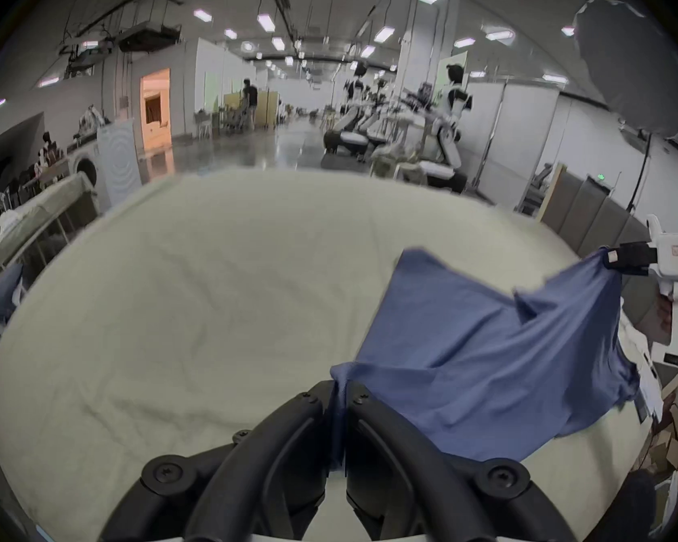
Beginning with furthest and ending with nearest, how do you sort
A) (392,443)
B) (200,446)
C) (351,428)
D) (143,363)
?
(143,363), (200,446), (351,428), (392,443)

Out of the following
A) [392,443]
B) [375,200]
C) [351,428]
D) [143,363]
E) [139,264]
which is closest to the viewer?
[392,443]

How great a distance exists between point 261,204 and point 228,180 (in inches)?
10.66

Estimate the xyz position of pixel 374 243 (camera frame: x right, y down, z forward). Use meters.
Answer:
(0.078, -0.061, 0.497)

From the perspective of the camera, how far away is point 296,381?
0.235m

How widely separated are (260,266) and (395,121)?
8.311 feet

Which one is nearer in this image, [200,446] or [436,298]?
[200,446]

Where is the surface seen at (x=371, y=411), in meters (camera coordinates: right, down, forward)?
(0.012, 0.053, 0.076)

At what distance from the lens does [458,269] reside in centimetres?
47.1

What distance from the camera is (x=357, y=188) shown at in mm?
776

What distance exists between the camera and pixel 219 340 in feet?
0.843

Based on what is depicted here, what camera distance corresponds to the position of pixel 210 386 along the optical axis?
209mm

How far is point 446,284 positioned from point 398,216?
29.8cm

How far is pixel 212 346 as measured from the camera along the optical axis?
249 millimetres

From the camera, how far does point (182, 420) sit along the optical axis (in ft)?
0.554

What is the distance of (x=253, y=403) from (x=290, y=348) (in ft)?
0.269

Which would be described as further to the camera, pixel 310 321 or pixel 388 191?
pixel 388 191

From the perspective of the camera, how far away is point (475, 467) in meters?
0.048

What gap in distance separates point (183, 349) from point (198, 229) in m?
0.313

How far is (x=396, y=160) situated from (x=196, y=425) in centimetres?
159.8

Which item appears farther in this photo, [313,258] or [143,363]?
[313,258]

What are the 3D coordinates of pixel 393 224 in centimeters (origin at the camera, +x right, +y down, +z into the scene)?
(14.4, -12.2, 58.6)

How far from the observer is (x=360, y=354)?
0.270 metres
